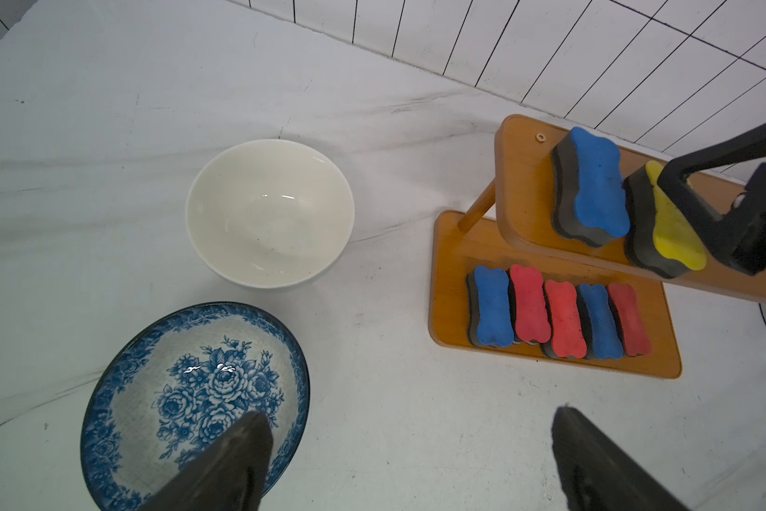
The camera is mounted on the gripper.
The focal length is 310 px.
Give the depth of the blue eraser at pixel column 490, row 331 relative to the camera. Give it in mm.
Looks like 278 mm.
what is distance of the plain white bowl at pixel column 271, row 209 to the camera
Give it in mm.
The plain white bowl at pixel column 271, row 209 sits about 288 mm away.
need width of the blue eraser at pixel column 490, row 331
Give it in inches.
1.4 in, roughly.
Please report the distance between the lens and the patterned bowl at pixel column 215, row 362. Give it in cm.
Looks like 23.1 cm.
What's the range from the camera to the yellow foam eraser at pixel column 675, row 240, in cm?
17.1 cm from the camera.
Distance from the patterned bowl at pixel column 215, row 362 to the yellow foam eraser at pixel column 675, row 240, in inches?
Straight line: 12.1 in.
